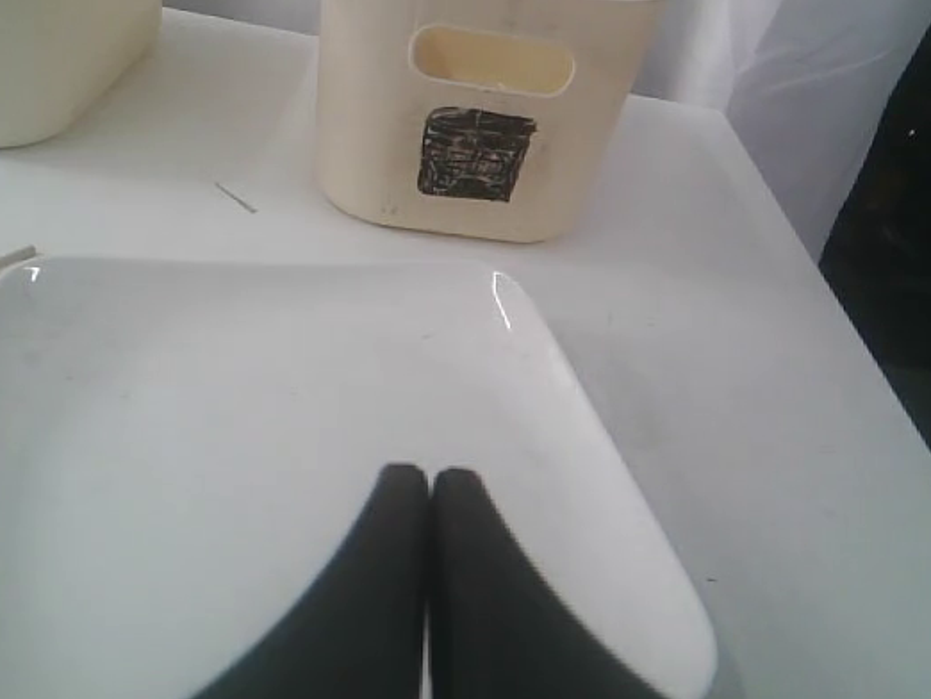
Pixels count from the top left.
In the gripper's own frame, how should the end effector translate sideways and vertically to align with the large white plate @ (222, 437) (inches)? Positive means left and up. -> (3.1, -4.1)
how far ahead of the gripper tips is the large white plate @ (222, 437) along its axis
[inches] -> 8.0
